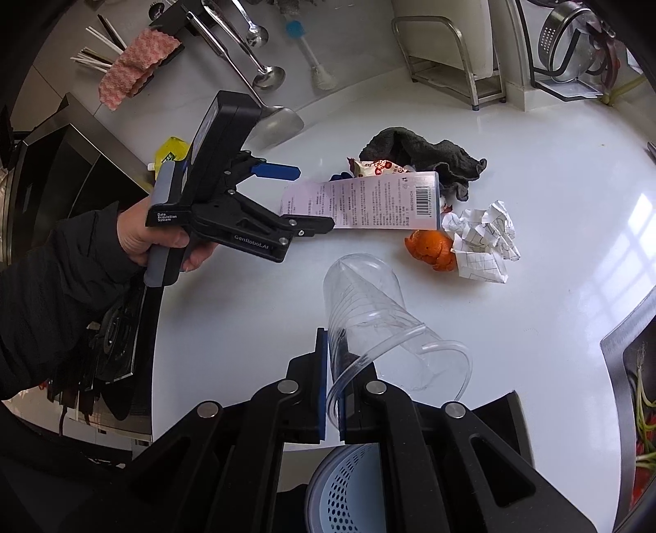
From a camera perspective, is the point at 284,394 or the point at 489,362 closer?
the point at 284,394

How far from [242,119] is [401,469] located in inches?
7.45

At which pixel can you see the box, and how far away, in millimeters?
(369, 201), 242 millimeters

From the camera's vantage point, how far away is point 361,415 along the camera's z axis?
72 mm

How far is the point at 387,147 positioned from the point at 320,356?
226mm

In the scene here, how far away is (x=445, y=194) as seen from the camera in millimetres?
218

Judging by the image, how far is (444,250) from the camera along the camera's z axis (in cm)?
19.0

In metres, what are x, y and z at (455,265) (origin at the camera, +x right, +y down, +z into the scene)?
(0.106, -0.012, 0.194)

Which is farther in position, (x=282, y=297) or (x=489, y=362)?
(x=282, y=297)

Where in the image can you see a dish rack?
(540, 71)

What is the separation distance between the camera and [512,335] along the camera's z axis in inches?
6.23

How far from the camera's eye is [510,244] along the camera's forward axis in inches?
6.42

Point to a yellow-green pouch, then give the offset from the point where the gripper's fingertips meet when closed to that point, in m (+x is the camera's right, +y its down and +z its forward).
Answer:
(170, 150), offset (-0.385, -0.349, 0.331)

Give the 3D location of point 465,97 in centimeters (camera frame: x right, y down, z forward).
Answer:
(22.7, -30.4, 29.4)

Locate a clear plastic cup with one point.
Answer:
(381,328)

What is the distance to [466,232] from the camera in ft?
0.595

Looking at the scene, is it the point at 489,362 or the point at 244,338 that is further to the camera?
the point at 244,338

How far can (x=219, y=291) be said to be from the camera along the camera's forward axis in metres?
0.342

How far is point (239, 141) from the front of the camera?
14.5 cm

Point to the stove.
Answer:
(111,328)

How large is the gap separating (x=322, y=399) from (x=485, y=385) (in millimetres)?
146

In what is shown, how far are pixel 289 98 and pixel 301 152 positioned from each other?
15.6 centimetres

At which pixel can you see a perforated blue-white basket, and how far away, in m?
(349, 488), 0.277 m
